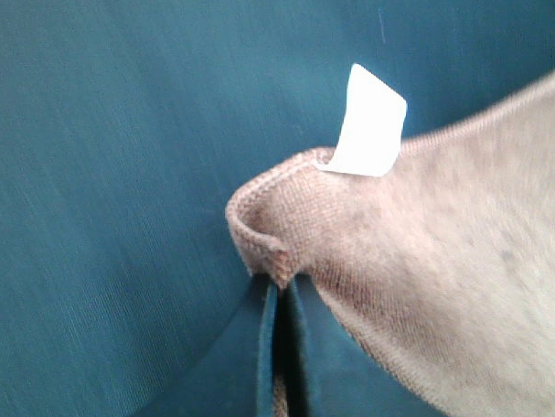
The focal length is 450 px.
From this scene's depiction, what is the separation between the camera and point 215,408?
6.4cm

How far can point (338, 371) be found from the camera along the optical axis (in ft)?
0.246

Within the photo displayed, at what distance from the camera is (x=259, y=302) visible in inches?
3.91

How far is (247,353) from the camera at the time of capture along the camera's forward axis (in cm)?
8.0

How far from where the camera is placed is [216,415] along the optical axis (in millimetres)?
62

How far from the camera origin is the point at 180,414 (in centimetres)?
6.2

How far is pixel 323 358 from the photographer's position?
79 mm

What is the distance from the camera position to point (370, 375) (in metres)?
0.075

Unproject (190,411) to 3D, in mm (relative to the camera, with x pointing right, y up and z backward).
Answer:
(-12, -27, -63)

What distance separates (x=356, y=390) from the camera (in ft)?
0.227
